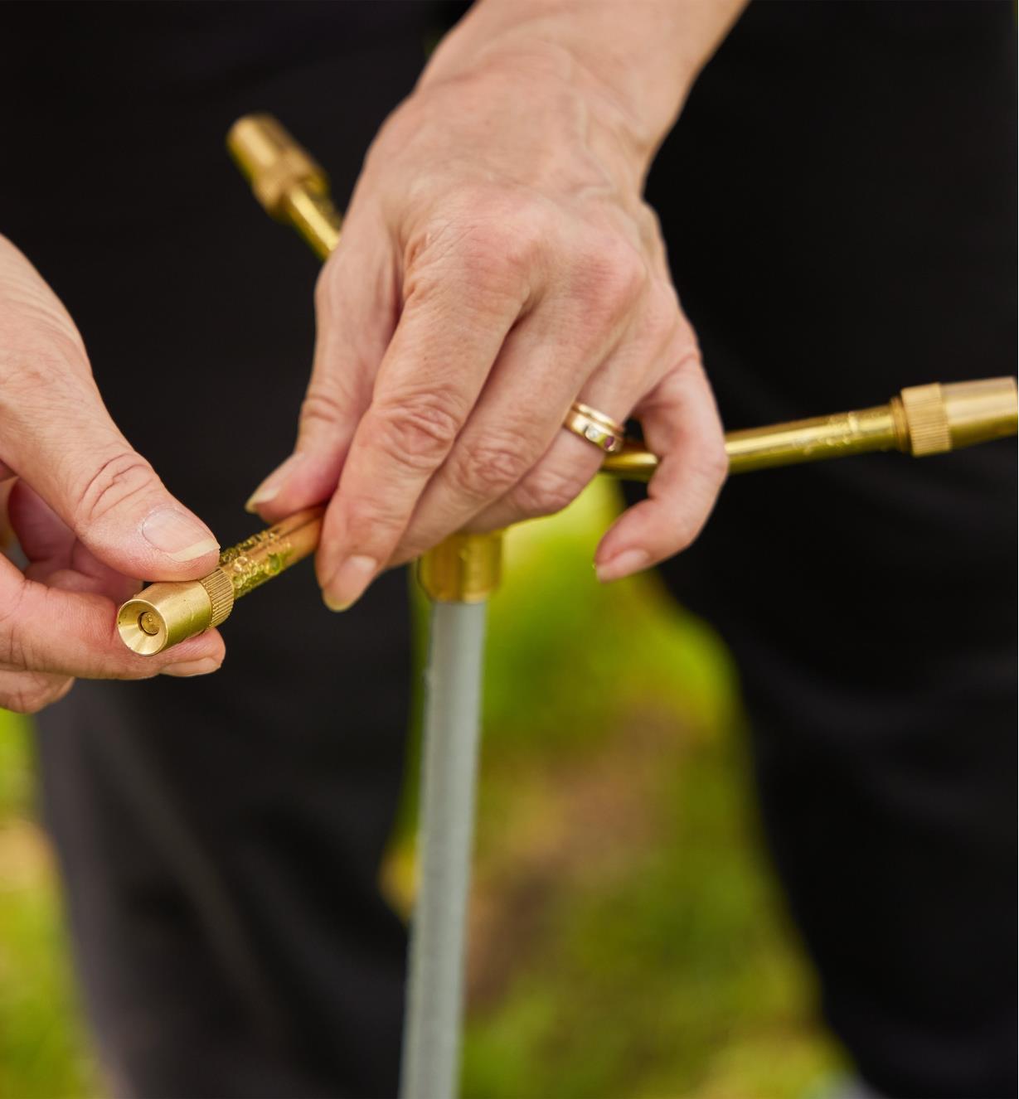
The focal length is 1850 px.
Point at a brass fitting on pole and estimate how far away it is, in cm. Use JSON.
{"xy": [463, 568], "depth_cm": 65.3}
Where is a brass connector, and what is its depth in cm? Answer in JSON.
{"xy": [218, 587], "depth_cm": 56.5}
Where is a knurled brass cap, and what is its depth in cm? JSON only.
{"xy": [164, 616], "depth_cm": 54.7}
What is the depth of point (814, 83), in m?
0.85
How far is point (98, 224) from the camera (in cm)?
84.1
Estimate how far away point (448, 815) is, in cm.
68.1
